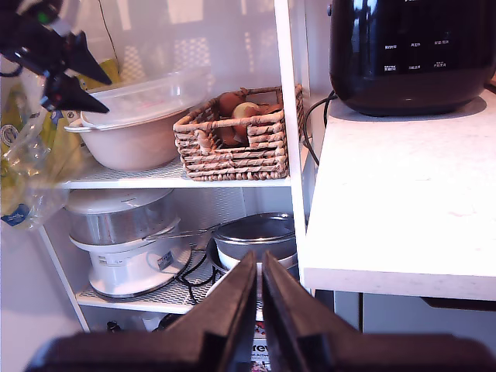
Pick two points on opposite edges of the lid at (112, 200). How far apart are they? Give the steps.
True span ≈ 18.8 cm
Endpoints: (68, 201), (154, 200)
Span in the image = √((154 - 68)² + (201 - 200)²) = 86 px
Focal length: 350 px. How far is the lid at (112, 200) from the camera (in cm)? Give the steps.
Depth = focal length × true span / span in the image = 350 × 18.8 / 86 = 76.5 cm
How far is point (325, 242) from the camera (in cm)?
26.0
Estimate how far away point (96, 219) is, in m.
0.786
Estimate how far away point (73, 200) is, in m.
0.795
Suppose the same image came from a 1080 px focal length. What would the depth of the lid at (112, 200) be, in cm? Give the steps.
Depth = focal length × true span / span in the image = 1080 × 18.8 / 86 = 236.1 cm
